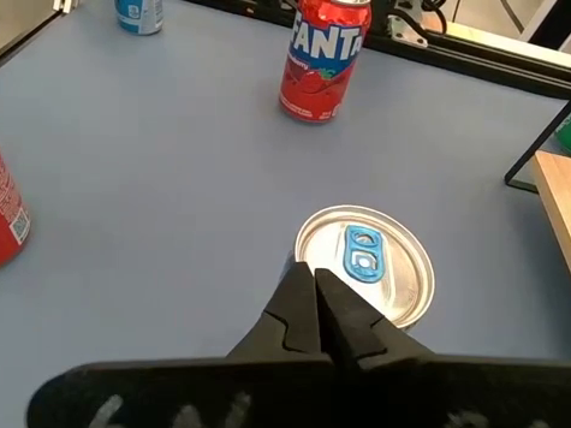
**Question:** From the camera's view, which side of the silver can near (354, 242) faces away from the blue can near (148, 24), right or left, so a sideways reach there won't hit the blue can near (148, 24)?
**Answer:** right

**Question:** Is the x-value of the silver can near (354, 242) larger than that of the blue can near (148, 24) in the image?
**Answer:** yes

**Question:** If a gradient fades the image to black at its top edge, which of the blue can near (148, 24) or the silver can near (354, 242) would be dimmed more?
**Answer:** the blue can

**Question:** Pulling a blind down over this picture from the top, which disappears first: the silver can near (354, 242) or the blue can near (148, 24)?
**Answer:** the blue can

**Question:** Suppose the lens is sharp at the distance of the blue can near (148, 24). Is the silver can near (354, 242) blurry from being in front of the focus or behind the focus?
**Answer:** in front of the focus

